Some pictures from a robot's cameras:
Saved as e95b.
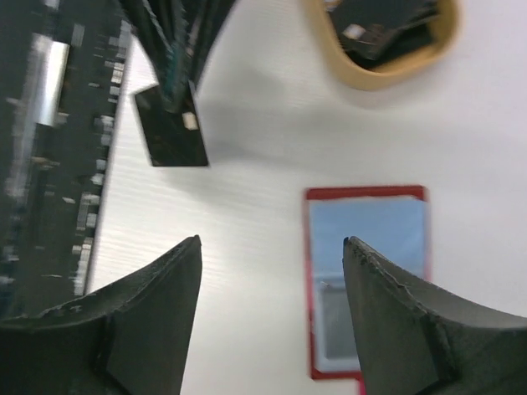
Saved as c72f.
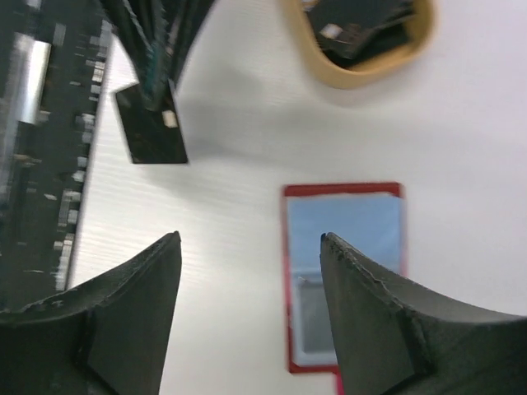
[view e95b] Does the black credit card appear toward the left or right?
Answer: right
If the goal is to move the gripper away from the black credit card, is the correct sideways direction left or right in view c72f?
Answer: left
